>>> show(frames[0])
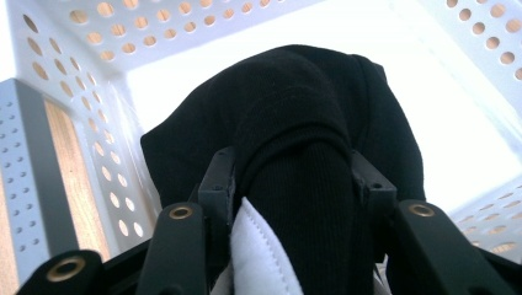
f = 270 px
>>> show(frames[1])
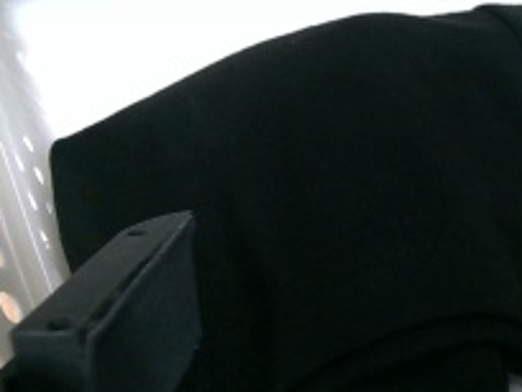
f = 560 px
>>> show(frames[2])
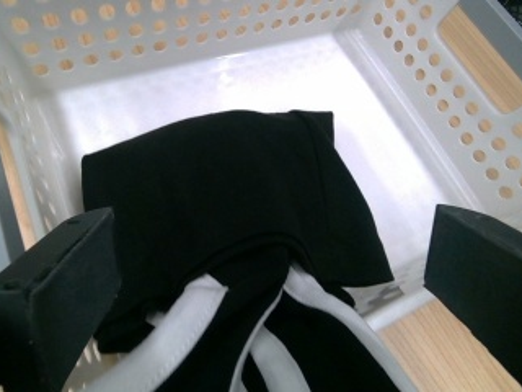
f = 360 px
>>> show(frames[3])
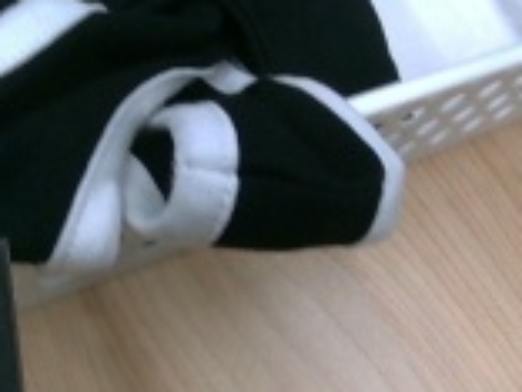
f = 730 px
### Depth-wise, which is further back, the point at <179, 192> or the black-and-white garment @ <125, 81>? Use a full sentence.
Between the point at <179, 192> and the black-and-white garment @ <125, 81>, the more distant from the lens is the black-and-white garment @ <125, 81>.

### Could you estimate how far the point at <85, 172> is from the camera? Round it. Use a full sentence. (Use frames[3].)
The point at <85, 172> appears at a camera distance of 13 cm.

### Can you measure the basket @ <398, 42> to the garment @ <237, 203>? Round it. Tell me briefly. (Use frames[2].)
Straight-line distance, the basket @ <398, 42> to the garment @ <237, 203>: 21 cm.

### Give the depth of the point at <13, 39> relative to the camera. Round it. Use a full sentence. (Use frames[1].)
The depth of the point at <13, 39> is 20 cm.

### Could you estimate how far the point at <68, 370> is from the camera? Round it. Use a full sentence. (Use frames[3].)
Seen from the camera, the point at <68, 370> lies at a depth of 21 cm.

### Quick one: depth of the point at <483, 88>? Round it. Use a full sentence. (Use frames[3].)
Seen from the camera, the point at <483, 88> lies at a depth of 21 cm.

